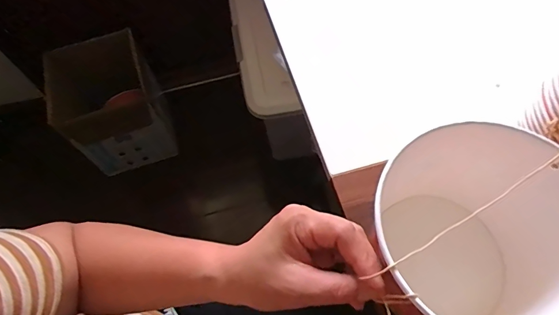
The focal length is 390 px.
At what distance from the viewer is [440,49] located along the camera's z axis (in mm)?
613

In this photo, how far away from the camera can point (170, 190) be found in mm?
1487

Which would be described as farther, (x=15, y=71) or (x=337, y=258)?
(x=15, y=71)

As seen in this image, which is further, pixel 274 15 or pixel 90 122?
pixel 90 122

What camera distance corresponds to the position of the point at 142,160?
3.928 ft

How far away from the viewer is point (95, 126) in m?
1.02

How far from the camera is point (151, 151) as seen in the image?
46.37 inches

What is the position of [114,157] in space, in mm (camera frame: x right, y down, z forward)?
(-473, -1, 1126)

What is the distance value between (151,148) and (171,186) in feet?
1.11

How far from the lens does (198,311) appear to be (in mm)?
485

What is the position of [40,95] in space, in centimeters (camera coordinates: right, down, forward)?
(-76.4, -19.8, 125.0)

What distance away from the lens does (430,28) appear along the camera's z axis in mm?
604

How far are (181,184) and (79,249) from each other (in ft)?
3.75

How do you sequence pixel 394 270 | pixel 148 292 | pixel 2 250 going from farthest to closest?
pixel 148 292 → pixel 2 250 → pixel 394 270

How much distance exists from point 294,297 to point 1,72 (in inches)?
48.29

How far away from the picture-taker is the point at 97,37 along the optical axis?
41.40 inches

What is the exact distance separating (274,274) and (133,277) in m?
0.13

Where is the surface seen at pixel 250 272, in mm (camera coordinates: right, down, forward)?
(-21, 82, 281)

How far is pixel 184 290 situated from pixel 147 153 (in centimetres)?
92.5

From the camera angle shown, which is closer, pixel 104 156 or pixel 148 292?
pixel 148 292

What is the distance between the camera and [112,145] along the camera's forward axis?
42.83 inches

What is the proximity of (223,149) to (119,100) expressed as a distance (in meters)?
0.50

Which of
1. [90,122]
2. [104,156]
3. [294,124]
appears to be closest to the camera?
[90,122]
